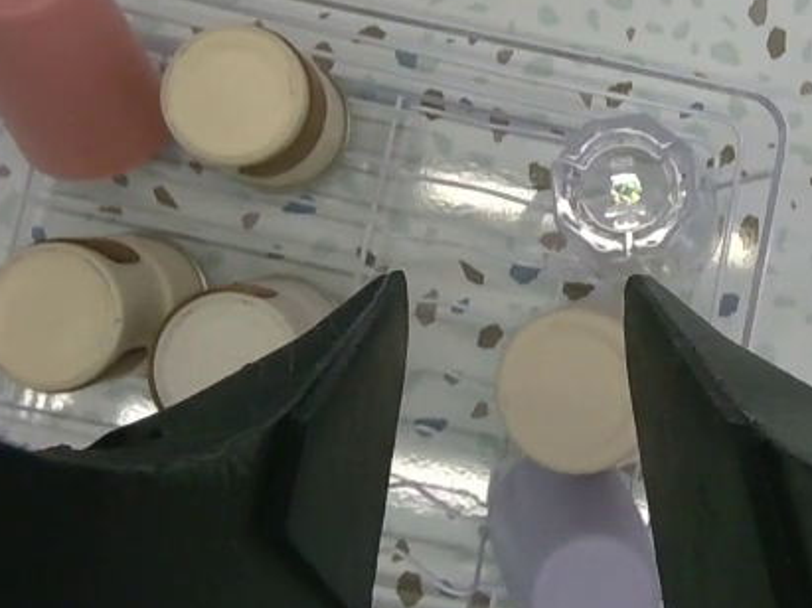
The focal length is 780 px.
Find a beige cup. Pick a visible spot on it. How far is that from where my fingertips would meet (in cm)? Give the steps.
Where the fingertips would meet: at (514, 295), depth ≈ 14.9 cm
Beige cup: at (68, 306), depth ≈ 33.2 cm
Ahead = object depth − fingertip depth = 33.2 − 14.9 = 18.3 cm
Right of the fingertips ≈ -19.4 cm
Down from the fingertips ≈ 2.8 cm
Total distance = √(ahead² + right² + down²) = √(18.3² + (-19.4)² + 2.8²) = 26.8 cm
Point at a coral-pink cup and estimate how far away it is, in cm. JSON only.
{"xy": [60, 62], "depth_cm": 33.7}
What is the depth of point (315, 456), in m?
0.085
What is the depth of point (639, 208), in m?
0.335
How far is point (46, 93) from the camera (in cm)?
34.4
